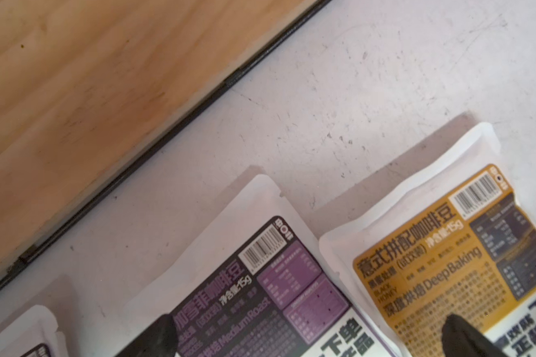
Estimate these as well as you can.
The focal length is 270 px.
(1) In the left-right direction, how far is the orange bag near (478, 265) from the fingers? Answer in m. Tell me briefly.
Solution: About 0.08 metres right, I think.
(2) How much approach distance remains between the fingertips and the orange bag near (478, 265)? Answer in m. Tell me briefly.
Solution: Roughly 0.03 metres ahead of the tips.
